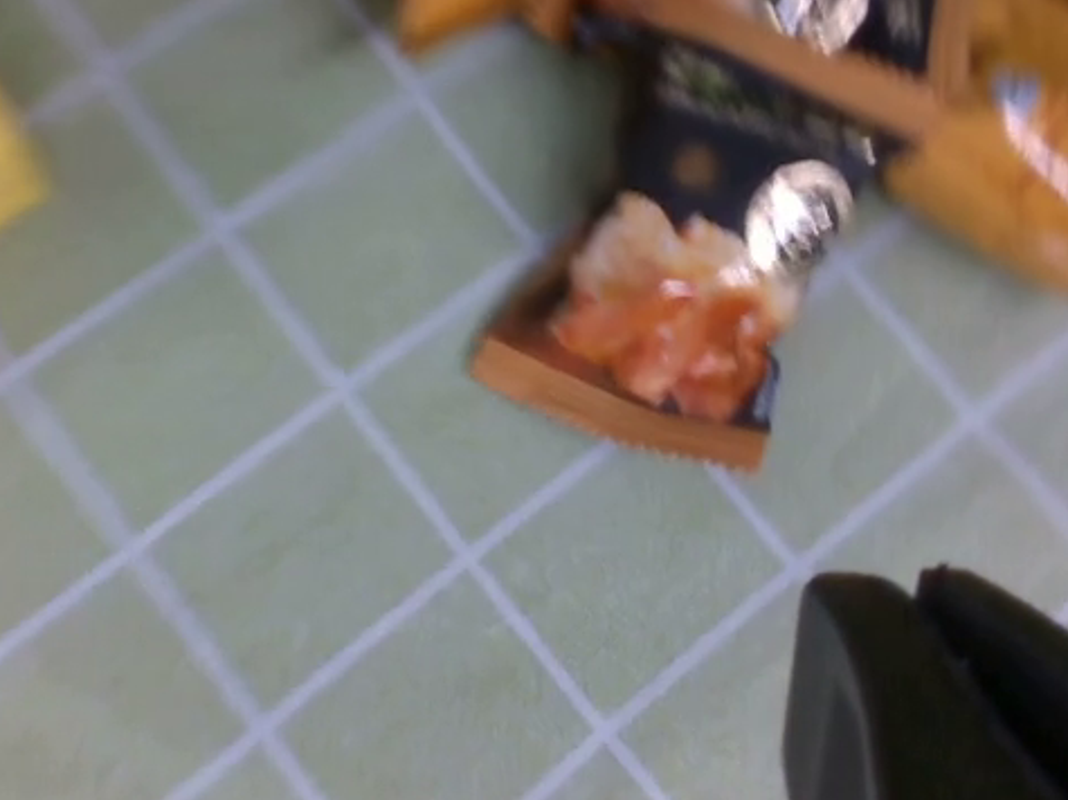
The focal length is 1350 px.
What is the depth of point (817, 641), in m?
0.110
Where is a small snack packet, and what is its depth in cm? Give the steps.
Position in the image: (637, 338)
Endpoints: (606, 435), (766, 75)
Span in pixels = √((766 - 606)² + (435 - 75)²) = 394 px
Physical span ≈ 7.6 cm
Distance from the camera = focal length · physical span / span in pixels = 1350 · 7.6 / 394 = 26.0 cm
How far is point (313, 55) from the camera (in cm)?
28.6
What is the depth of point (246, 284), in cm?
27.3
